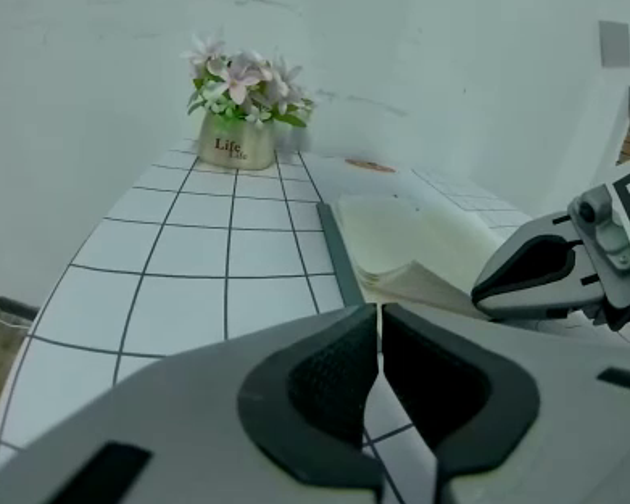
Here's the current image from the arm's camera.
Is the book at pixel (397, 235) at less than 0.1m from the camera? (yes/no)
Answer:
no
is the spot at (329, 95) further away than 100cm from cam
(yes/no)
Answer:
no
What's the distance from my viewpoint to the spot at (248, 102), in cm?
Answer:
29.9cm
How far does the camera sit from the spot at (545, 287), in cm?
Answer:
14.1cm
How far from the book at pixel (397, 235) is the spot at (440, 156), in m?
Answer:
0.450m
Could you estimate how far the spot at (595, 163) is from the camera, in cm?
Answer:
64.2cm
